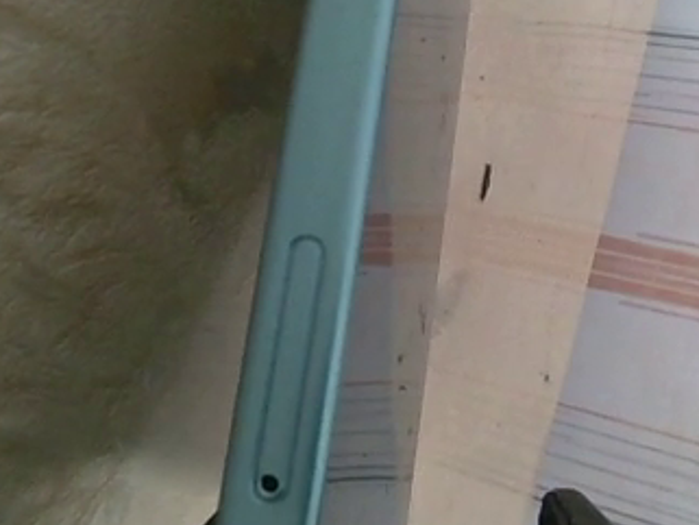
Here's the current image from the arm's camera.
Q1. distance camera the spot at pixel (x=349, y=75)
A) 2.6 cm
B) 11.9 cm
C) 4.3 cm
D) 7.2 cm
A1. D) 7.2 cm

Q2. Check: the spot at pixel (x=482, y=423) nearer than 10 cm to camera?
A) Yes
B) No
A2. B) No

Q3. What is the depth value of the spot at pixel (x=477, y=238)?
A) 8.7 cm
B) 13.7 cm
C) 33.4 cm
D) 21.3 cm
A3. D) 21.3 cm

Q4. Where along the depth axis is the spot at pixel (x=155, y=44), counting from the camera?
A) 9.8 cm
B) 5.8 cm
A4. A) 9.8 cm

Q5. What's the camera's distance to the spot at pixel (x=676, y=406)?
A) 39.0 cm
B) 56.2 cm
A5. A) 39.0 cm

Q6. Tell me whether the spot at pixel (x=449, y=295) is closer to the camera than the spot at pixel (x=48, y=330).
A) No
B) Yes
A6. A) No

